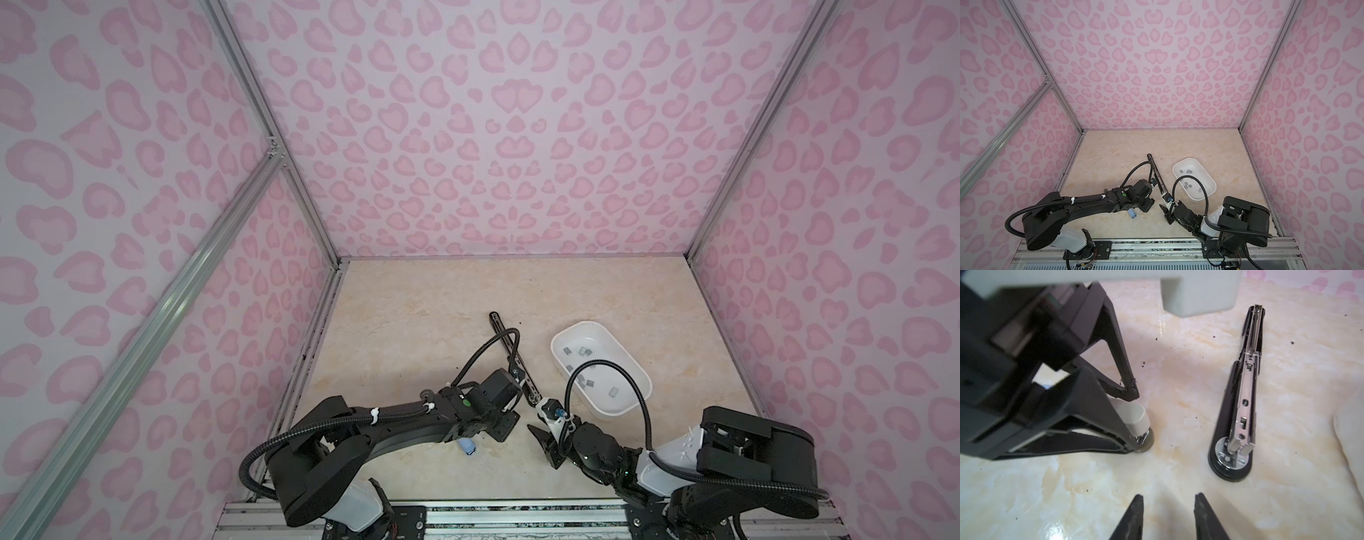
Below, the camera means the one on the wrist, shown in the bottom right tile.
How far laterally do the gripper fingers have to travel to be aligned with the long black stapler @ (1242, 407)? Use cm. Round it. Number only. Count right as positive.
7

Teleop check: in the wrist view, should I jog up or down to line up with the long black stapler @ (1242, 407), and how far? Use cm. Round it. Number only. Positive means down.
-3

